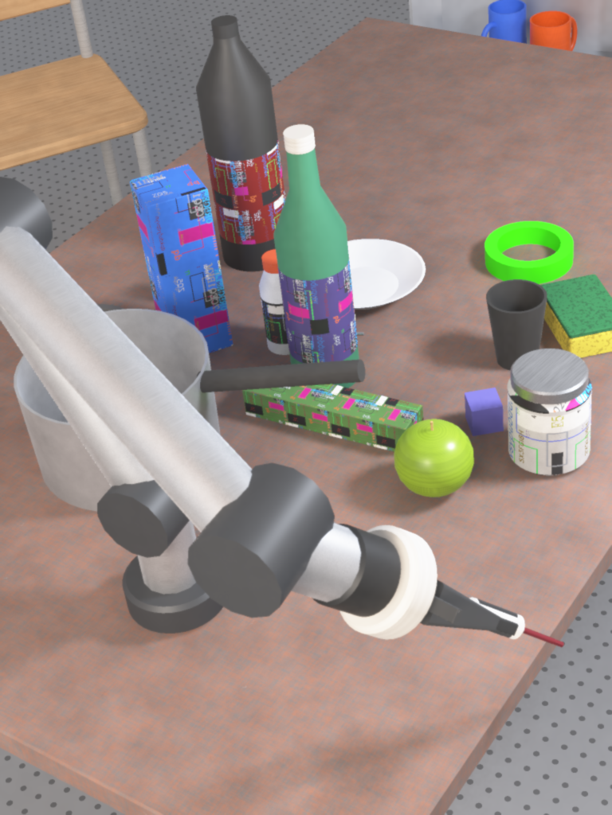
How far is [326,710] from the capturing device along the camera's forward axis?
4.026 ft

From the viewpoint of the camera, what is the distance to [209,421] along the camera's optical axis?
147.0cm

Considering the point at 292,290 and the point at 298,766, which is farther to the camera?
the point at 292,290

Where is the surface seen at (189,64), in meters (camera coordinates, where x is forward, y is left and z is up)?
(4.427, 0.360, 1.061)

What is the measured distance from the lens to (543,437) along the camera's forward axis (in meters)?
1.397

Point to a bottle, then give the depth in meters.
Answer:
(241, 147), 1.681 meters

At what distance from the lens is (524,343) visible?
60.83 inches

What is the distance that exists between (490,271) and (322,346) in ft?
0.981

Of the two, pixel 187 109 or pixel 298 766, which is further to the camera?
pixel 187 109

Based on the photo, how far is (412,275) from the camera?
171.8 centimetres

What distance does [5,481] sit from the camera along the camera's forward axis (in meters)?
1.513

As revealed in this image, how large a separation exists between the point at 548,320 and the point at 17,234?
2.305 feet

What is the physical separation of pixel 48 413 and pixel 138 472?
13.58 inches

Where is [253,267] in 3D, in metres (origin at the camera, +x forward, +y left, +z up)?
(1.784, 0.065, 0.174)

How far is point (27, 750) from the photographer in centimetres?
123.6

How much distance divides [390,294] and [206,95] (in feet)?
1.037

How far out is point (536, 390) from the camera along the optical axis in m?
1.373

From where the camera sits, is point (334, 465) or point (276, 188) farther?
point (276, 188)
